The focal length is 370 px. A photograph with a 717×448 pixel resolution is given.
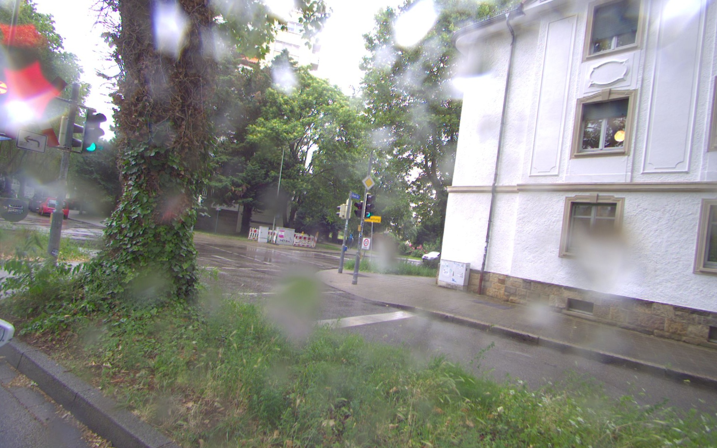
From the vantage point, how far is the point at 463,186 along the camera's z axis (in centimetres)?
1460

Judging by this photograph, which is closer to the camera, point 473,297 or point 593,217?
point 593,217

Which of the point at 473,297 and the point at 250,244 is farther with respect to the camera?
the point at 250,244

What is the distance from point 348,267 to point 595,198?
39.1 feet

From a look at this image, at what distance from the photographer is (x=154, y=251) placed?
164 inches

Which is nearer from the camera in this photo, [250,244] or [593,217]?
[593,217]

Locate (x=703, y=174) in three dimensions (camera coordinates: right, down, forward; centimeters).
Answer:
(857, -143, 919)

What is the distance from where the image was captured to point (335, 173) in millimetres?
44058

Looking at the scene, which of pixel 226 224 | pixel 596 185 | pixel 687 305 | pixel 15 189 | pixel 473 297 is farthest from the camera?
pixel 15 189

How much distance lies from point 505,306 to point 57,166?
1158cm

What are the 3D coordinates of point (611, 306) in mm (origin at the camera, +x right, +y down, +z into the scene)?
(7001, 1953, 10279)

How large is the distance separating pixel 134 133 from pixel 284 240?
587 inches

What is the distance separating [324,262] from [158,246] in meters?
17.9

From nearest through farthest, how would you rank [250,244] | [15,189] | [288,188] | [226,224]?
[250,244] → [288,188] → [226,224] → [15,189]

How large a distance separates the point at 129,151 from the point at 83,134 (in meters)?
28.7

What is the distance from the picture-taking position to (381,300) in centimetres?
1059

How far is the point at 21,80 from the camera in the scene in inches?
245

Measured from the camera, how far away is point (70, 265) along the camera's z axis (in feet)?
27.0

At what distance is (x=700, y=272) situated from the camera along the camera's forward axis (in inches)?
357

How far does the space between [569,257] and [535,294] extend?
1.51 metres

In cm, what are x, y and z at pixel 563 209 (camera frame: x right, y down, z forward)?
(635, -73, 1151)

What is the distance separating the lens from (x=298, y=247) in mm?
34297

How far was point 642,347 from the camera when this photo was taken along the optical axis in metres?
7.90
